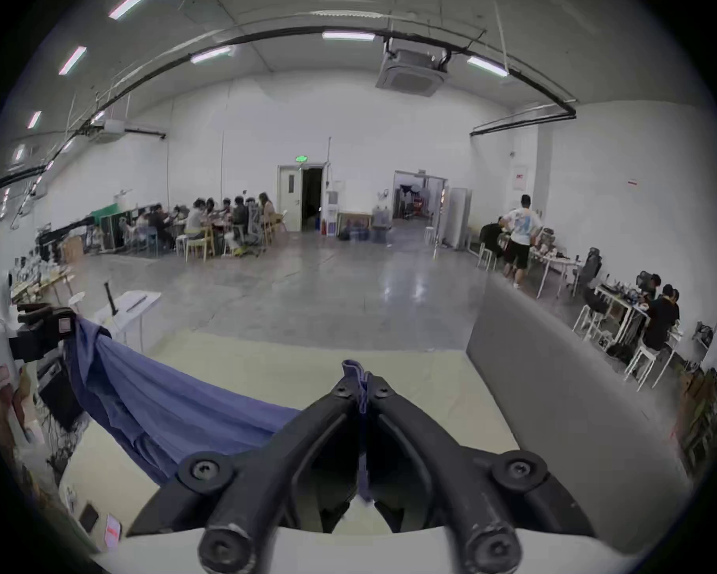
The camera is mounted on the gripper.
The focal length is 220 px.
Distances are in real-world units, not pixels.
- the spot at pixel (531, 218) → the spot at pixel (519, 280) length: 1.18 m.
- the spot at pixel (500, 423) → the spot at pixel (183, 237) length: 5.88 m.
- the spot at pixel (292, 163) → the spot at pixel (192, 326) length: 5.46 m.
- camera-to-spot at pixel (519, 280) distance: 3.44 m.
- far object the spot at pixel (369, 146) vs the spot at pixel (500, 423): The spot at pixel (369, 146).
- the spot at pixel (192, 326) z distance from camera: 1.97 m.
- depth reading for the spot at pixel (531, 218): 2.85 m.
